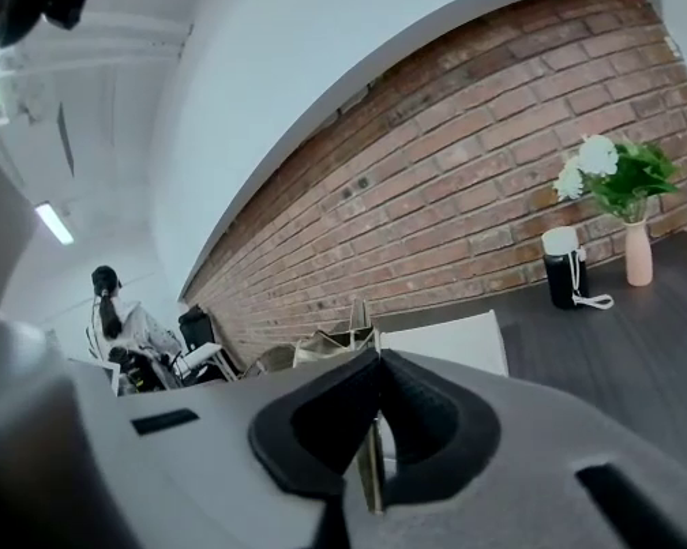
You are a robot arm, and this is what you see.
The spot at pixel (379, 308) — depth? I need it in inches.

Approx. 29.1 in

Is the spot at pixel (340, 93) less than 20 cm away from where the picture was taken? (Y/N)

N

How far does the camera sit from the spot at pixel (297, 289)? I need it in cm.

Approx. 99.8 cm

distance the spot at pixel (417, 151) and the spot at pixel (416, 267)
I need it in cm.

Approx. 33.1 cm

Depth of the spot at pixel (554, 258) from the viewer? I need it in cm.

Approx. 25.5 cm

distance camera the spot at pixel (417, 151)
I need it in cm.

Approx. 44.8 cm

